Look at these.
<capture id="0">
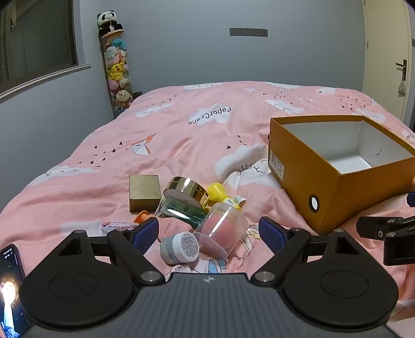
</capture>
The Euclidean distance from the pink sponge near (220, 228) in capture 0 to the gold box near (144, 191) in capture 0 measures 0.159 m.
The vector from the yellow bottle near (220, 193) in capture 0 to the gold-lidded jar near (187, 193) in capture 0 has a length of 0.092 m.
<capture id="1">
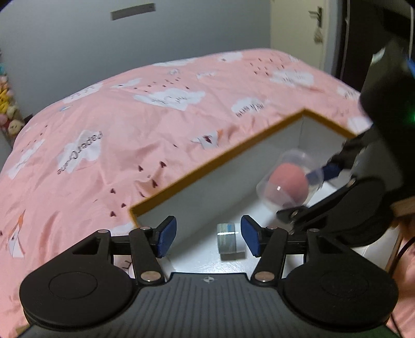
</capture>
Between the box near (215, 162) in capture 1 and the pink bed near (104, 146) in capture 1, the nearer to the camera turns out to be the box.
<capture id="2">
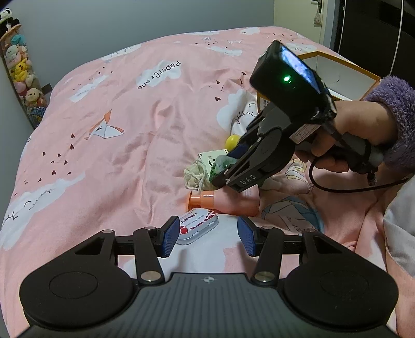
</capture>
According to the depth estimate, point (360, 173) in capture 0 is 0.193 m from the camera.
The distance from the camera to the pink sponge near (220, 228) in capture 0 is 0.250 m.
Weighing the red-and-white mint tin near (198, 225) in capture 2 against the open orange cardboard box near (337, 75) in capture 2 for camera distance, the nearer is the red-and-white mint tin.
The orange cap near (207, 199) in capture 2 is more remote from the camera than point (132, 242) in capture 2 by 0.166 m.
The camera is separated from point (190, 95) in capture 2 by 0.421 m.
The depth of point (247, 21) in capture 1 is 1.736 m.
